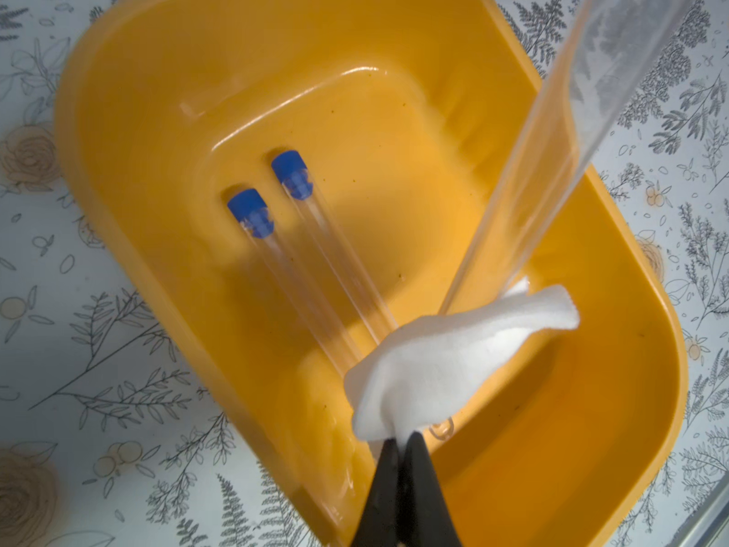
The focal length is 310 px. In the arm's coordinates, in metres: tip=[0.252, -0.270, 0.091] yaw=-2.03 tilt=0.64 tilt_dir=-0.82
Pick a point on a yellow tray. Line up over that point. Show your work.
Yellow tray: at (393, 88)
Spot straight below the gripper: (366, 391)
Offset right in the picture ≈ 0.013 m
Offset up in the picture ≈ 0.159 m
Picture right, in the arm's axes = (cos(yaw), sin(yaw)) = (cos(-2.03), sin(-2.03)) = (-0.443, -0.896)
Picture up, in the arm's axes = (-sin(yaw), cos(yaw)) = (0.896, -0.443)
Move = offset right × picture right + offset up × picture up = 0.013 × (-0.443, -0.896) + 0.159 × (0.896, -0.443) = (0.137, -0.082) m
New position = tip + move = (0.252, -0.270) + (0.137, -0.082) = (0.389, -0.352) m
Distance to move = √(0.137² + (-0.082)²) = 0.160 m
Lined up before the move (within 0.02 m)? 0.160 ≥ 0.02, so no
